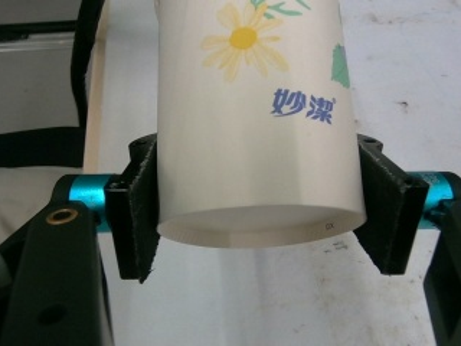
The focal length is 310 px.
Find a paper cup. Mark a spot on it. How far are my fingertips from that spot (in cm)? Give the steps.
Where the fingertips would meet: at (252, 190), depth ≈ 11.2 cm
Paper cup: at (260, 176), depth ≈ 7.1 cm
Ahead = object depth - fingertip depth = 7.1 - 11.2 = -4.1 cm
Right of the fingertips ≈ -0.1 cm
Down from the fingertips ≈ -0.6 cm
Total distance = √(ahead² + right² + down²) = √((-4.1)² + (-0.1)² + (-0.6)²) = 4.1 cm
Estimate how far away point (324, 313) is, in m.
0.19
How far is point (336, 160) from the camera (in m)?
0.08
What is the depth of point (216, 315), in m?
0.19
